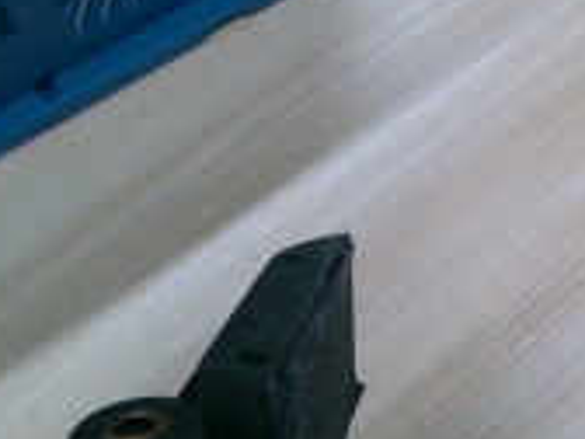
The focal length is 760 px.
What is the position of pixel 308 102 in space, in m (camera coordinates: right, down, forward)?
(0.004, -0.027, 0.179)

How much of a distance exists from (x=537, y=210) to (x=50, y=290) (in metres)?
0.104

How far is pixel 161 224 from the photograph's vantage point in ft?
0.555

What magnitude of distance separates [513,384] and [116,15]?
115 mm

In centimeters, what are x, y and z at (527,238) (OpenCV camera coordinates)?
(5.3, 0.4, 16.3)

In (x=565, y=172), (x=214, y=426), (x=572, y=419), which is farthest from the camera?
(x=565, y=172)

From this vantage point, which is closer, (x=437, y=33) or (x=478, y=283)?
(x=478, y=283)

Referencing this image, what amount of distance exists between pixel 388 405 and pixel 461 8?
0.100 metres

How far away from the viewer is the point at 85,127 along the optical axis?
179mm

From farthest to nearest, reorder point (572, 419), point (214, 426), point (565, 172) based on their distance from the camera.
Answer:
point (565, 172) > point (572, 419) > point (214, 426)

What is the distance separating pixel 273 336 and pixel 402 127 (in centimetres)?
10.5

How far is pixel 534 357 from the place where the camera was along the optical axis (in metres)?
0.154

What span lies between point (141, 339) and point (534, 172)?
9.3 centimetres

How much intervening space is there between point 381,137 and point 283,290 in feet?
0.304

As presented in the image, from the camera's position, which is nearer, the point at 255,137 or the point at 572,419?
the point at 572,419

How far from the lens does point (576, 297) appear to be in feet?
0.517

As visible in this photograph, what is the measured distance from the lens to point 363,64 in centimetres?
18.2

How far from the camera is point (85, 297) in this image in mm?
164

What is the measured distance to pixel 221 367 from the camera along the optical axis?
74mm

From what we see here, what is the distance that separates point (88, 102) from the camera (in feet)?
0.591

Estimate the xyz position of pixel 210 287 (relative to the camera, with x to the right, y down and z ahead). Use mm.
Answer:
(-16, 14, 164)

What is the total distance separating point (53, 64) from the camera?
0.176 metres
